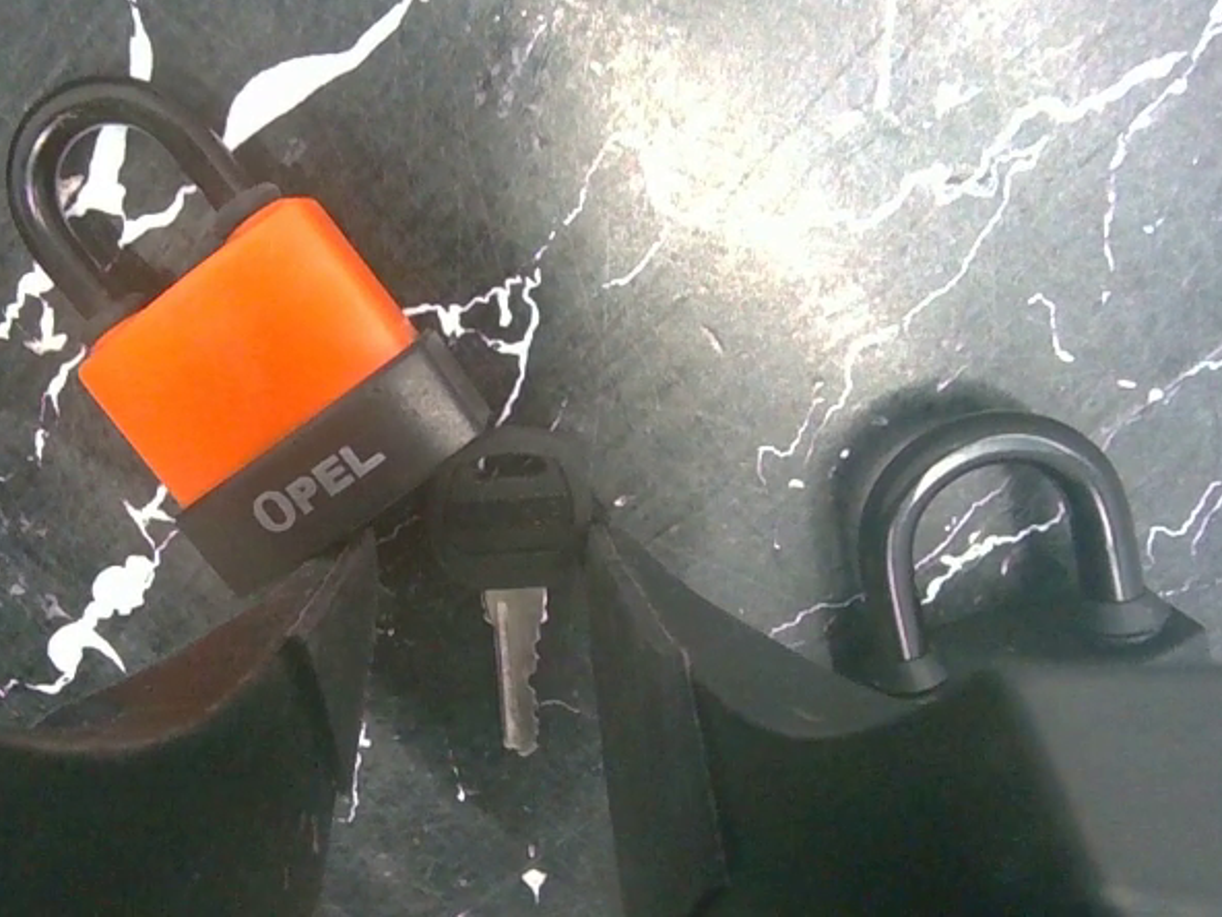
[request] What's the real length of the padlock at (269,381), longest dimension (cm)?
[reply] 7.4
[request] Compute the norm of the vector from the padlock at (269,381) to the key at (506,513). I need it in cm.
[reply] 4.6
[request] Compared to 2 centimetres, is the padlock at (269,381) wider? True or false?
[reply] true
[request] Say the depth of the key at (506,513). I need it in cm.
[reply] 14.7
